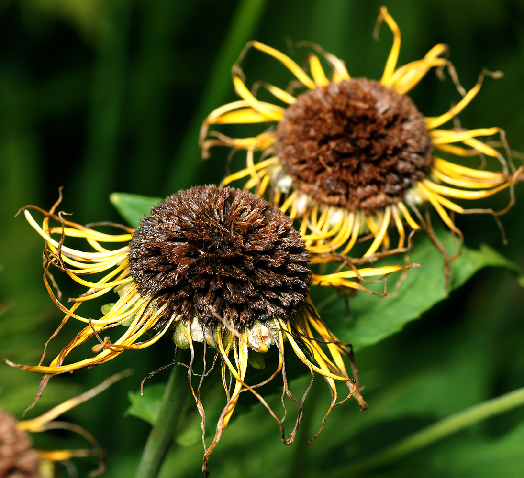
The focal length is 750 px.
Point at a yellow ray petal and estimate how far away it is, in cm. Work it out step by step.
Position in the image: (462, 192)
Opposite edges: (419, 186), (508, 186)
Size in pixels = 508 − 419 = 89 px
Real size ≈ 1.8 cm
Depth = focal length × real size / size in pixels = 750 × 1.8 / 89 = 15.2 cm
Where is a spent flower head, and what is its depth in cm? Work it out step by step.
Position in the image: (205, 292)
Opposite edges: (48, 257), (349, 345)
Size in pixels = √((349 − 48)² + (345 − 257)²) = 314 px
Real size ≈ 5.0 cm
Depth = focal length × real size / size in pixels = 750 × 5.0 / 314 = 11.9 cm
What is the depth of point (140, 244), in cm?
12.2
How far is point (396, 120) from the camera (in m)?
0.151
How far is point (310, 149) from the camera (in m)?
0.150
